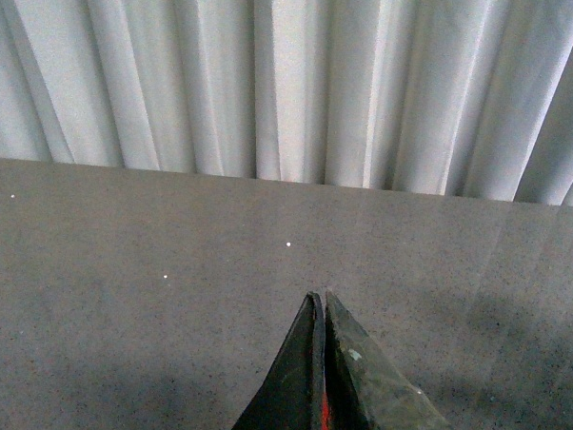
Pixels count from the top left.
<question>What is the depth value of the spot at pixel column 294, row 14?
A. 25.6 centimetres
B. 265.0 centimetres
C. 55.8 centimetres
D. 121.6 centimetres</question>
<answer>C</answer>
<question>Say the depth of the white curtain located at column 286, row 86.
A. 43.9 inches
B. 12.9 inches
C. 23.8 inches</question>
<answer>C</answer>
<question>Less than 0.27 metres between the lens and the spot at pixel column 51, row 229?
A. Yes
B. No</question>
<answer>B</answer>
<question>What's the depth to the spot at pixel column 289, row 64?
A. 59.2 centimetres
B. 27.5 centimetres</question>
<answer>A</answer>
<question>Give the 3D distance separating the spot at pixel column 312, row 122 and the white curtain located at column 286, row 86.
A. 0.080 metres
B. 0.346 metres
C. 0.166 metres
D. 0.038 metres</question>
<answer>A</answer>
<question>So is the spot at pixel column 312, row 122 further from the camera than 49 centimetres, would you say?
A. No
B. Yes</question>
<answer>B</answer>
